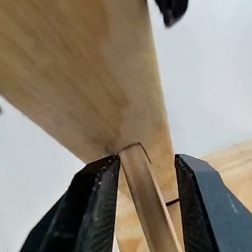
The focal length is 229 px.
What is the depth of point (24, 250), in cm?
6.0
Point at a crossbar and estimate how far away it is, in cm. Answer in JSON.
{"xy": [150, 221], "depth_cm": 10.3}
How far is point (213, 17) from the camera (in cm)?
32.1
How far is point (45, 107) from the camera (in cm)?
7.1
